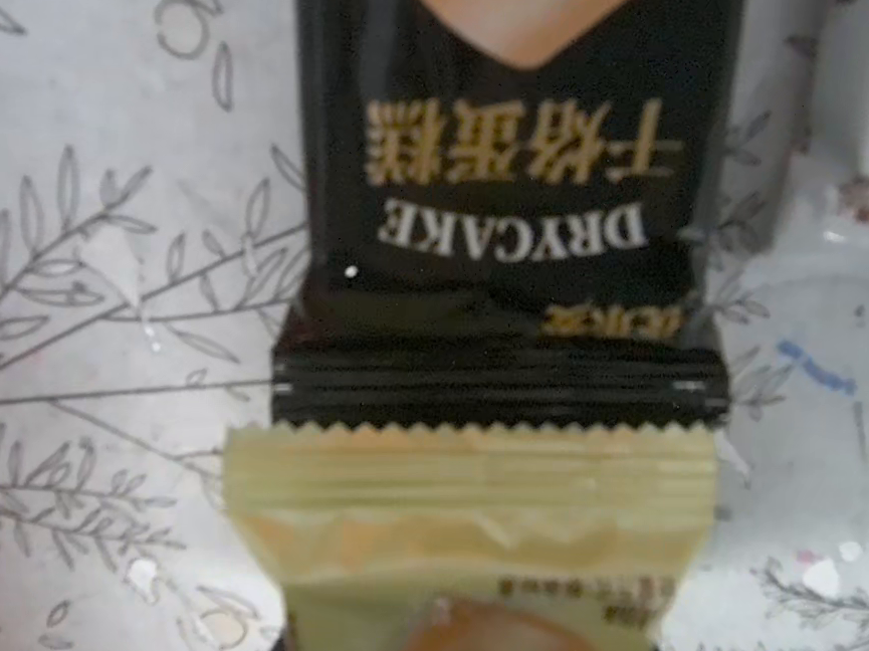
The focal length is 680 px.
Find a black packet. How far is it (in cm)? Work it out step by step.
Pixel: (508, 186)
Edges: (299, 48), (737, 48)
Span in pixels = 737 − 299 = 438 px
Actual span ≈ 4.2 cm
Depth = focal length × actual span ÷ span in pixels = 680 × 4.2 ÷ 438 = 6.5 cm
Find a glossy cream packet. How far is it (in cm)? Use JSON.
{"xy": [475, 559], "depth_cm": 6.9}
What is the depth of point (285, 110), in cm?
8.0
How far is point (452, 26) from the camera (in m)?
0.063
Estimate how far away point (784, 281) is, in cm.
8.9
